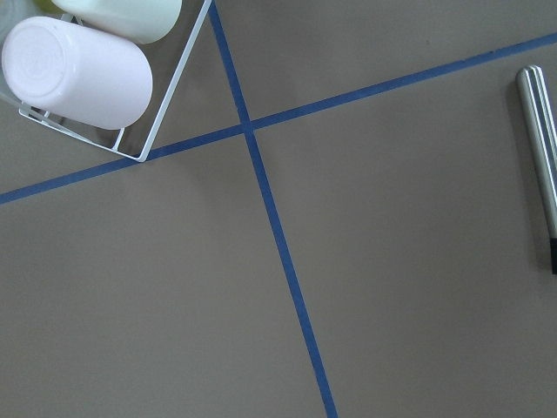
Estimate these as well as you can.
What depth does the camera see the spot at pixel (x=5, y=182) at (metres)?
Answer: 0.411 m
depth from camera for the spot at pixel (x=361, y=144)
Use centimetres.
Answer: 41.2 cm
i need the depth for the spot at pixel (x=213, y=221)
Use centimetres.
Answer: 40.7 cm
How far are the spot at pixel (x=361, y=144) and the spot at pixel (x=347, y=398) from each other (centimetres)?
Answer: 25.1 cm
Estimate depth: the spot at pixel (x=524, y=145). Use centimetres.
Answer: 41.2 cm
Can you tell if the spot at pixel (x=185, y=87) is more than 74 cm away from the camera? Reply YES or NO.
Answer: NO
